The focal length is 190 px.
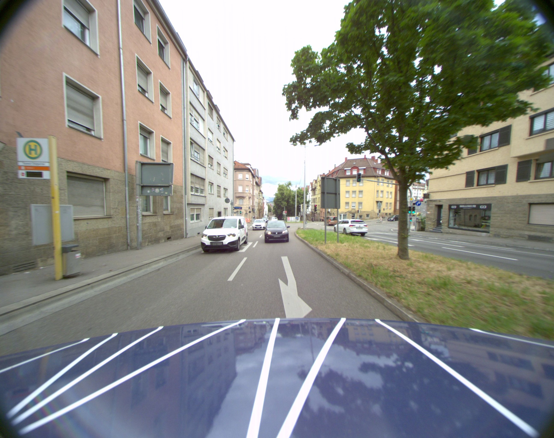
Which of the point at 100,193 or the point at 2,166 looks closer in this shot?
the point at 2,166

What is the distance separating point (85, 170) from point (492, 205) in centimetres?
2639

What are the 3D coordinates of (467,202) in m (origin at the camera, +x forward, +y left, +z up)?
(18.38, -17.93, 1.72)

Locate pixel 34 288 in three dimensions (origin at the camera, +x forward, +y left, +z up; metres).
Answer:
(4.50, 5.64, -1.55)

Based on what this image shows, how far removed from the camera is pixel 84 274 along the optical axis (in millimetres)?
5615

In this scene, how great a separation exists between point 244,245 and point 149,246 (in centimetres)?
519

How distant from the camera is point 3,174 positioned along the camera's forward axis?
186 inches

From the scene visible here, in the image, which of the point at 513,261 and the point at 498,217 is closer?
the point at 513,261

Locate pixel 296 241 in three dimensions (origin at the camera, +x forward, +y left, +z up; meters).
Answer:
(14.00, -1.32, -1.45)

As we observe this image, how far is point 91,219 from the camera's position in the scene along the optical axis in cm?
727

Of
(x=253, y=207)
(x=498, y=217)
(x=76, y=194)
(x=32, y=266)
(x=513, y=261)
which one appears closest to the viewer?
(x=32, y=266)

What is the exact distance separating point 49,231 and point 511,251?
61.0ft

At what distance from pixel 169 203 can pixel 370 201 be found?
173 ft

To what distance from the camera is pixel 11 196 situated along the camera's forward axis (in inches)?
192

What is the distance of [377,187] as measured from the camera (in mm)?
53715

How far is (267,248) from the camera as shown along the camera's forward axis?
11.0m

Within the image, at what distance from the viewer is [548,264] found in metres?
6.90

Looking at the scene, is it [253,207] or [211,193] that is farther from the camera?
[253,207]

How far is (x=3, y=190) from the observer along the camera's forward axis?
4.76 metres

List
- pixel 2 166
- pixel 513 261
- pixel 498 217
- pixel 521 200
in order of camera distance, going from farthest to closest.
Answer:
1. pixel 498 217
2. pixel 521 200
3. pixel 513 261
4. pixel 2 166

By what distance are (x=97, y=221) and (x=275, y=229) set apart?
8734 millimetres

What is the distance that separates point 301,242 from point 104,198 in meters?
10.3

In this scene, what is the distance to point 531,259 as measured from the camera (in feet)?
25.9
